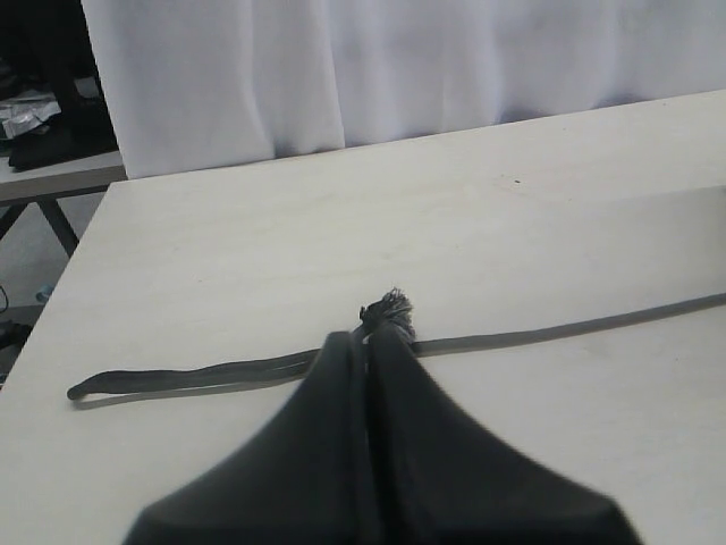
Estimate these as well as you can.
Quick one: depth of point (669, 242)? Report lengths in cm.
About 44.7cm.

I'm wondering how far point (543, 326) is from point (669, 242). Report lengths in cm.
About 14.7cm.

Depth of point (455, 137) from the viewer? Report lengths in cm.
About 65.7cm.

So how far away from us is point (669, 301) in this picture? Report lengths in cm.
About 39.2cm.

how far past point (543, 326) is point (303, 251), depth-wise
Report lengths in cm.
About 10.8cm.

